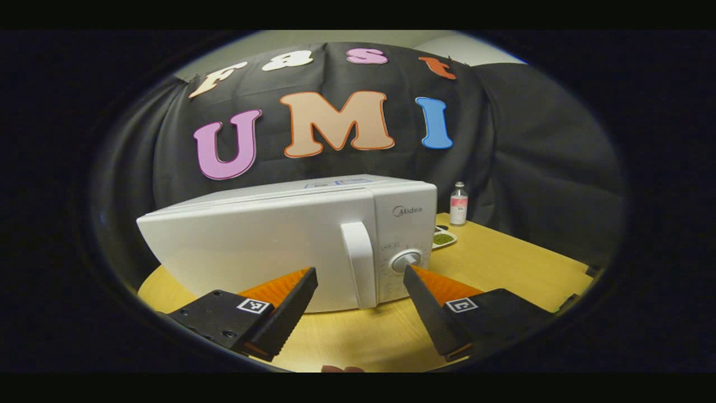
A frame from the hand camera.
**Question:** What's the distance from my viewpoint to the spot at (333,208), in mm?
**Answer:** ~171 mm

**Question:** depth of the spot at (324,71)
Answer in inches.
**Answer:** ~19.5 in

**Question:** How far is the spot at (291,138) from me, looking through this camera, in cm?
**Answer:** ~52.7 cm

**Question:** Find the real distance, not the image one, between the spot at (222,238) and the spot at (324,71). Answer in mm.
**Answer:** ~717 mm

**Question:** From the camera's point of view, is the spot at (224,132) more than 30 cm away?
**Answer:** yep

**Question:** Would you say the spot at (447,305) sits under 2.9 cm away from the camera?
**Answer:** nope

